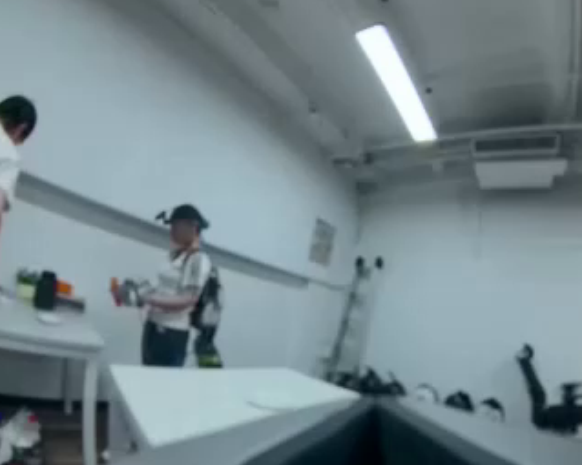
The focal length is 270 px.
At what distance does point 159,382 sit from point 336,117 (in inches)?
113.47

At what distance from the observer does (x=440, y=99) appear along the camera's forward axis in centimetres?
248.4

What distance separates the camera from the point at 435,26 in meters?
1.792

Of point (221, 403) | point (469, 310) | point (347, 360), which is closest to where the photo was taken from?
point (221, 403)

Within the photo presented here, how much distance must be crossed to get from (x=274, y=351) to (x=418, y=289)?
1891 millimetres

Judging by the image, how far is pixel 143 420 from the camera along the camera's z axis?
0.550m

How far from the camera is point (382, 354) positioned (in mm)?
3098

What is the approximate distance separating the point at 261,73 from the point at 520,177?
2909 mm

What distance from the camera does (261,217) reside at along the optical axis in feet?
9.410

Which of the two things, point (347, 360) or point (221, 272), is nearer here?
point (221, 272)

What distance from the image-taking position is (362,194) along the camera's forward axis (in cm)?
416.9

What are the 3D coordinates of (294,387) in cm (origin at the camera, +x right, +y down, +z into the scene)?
(-1.2, 62.0, 102.4)

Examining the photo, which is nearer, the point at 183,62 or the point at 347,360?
the point at 183,62

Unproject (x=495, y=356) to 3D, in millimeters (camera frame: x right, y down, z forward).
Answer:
(2115, 1333, 2190)

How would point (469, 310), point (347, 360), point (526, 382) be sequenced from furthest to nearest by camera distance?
point (347, 360) > point (469, 310) > point (526, 382)

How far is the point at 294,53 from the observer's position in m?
2.461

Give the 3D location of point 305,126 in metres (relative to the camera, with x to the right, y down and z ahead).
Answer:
(0.134, -1.245, 3.213)

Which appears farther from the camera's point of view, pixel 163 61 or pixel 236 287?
pixel 236 287

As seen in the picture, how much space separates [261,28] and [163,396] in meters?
2.653

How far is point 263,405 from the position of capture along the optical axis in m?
0.793

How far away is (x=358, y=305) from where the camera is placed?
356.2 centimetres

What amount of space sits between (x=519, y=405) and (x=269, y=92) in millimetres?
4220

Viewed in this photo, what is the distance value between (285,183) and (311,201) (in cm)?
44.4
